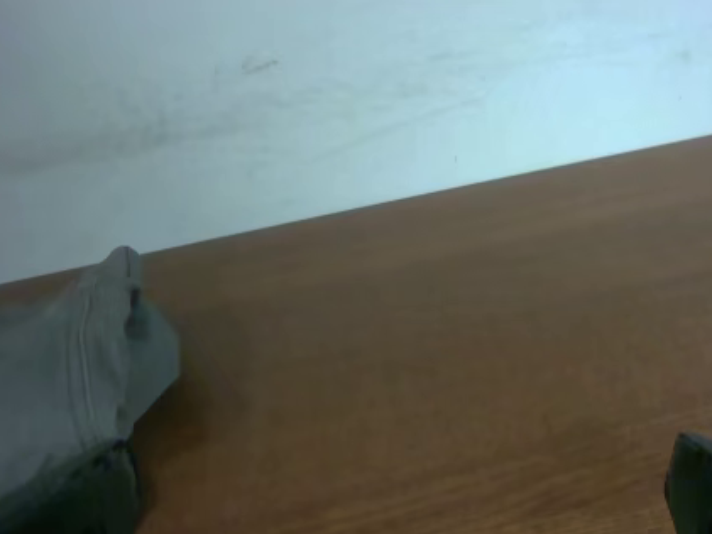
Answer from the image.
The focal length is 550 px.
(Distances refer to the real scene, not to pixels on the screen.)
How much distance lies between the point at column 496, row 31 and the point at column 254, row 93, point to point?

Going straight from the point at column 496, row 31 to the point at column 254, row 93 covers 0.251 metres.

How much distance lies between the point at column 709, row 186 and the point at column 334, row 154, point to point?

Going straight from the point at column 709, row 186 to the point at column 334, row 154 covers 0.380 metres.

How much distance lies between the point at column 542, row 521 and the point at column 567, row 4, point to point?

Going straight from the point at column 542, row 521 to the point at column 567, row 4 covers 0.495 metres.

From the camera, how far is the point at column 496, row 31?

The point at column 496, row 31 has a depth from the camera of 0.545 metres.

How far from the camera would you say the point at column 254, row 93 is?

In this image, the depth of the point at column 254, row 93 is roughly 0.561 metres.

Say the depth of the point at column 361, row 212.

The scene depth at the point at column 361, row 212 is 0.617 metres.

From the camera, how far is the point at column 334, row 154?

The distance between the lens and the point at column 334, row 154 is 0.595 metres.

